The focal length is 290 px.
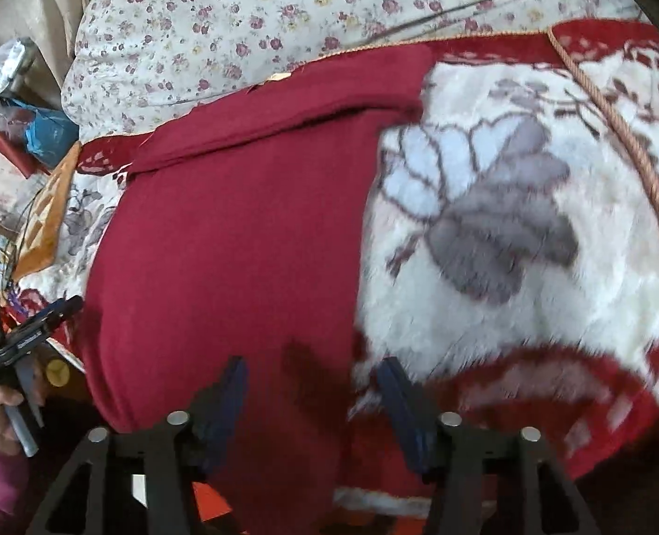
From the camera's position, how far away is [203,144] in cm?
26.1

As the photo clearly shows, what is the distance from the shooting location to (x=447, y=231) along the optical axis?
5.60 inches

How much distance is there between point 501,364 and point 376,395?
6.2 cm

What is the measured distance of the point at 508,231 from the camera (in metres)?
0.128

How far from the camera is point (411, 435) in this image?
71 millimetres

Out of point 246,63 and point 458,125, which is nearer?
point 458,125

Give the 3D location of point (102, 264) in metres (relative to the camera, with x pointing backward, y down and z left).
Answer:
(-0.265, -0.009, 0.271)

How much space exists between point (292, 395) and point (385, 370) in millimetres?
58

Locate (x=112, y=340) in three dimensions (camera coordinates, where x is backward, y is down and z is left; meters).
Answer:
(-0.208, 0.066, 0.205)

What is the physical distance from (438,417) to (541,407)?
71 mm

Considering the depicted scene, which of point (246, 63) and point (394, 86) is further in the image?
point (246, 63)

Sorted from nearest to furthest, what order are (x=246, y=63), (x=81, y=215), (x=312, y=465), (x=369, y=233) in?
(x=312, y=465) < (x=369, y=233) < (x=246, y=63) < (x=81, y=215)

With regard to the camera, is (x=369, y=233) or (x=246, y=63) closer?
(x=369, y=233)

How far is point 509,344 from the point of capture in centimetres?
10.9

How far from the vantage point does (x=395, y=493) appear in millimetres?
115

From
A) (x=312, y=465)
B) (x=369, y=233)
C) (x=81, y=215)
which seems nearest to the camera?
(x=312, y=465)

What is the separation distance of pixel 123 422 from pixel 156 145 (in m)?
0.333

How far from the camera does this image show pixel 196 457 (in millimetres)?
59

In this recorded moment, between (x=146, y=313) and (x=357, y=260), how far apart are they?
171 millimetres

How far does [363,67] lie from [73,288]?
0.524 metres

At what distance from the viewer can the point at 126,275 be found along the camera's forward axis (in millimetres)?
229

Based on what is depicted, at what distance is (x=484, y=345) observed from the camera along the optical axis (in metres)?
0.114

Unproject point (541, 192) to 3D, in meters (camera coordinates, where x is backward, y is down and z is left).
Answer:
(-0.127, -0.045, -0.121)
